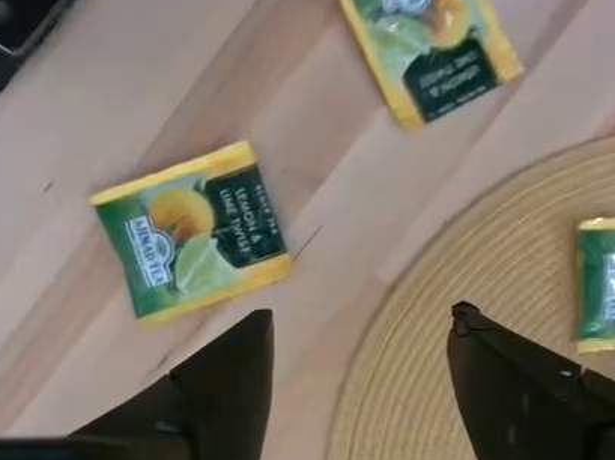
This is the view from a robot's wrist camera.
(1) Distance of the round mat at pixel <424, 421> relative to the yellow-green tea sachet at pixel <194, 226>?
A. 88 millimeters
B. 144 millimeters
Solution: B. 144 millimeters
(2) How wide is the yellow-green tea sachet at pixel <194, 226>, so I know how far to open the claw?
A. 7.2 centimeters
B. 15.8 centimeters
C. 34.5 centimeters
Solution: A. 7.2 centimeters
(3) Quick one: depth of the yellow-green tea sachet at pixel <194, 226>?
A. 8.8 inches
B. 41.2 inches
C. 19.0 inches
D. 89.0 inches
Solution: A. 8.8 inches
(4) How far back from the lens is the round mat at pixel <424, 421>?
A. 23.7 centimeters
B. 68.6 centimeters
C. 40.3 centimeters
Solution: A. 23.7 centimeters
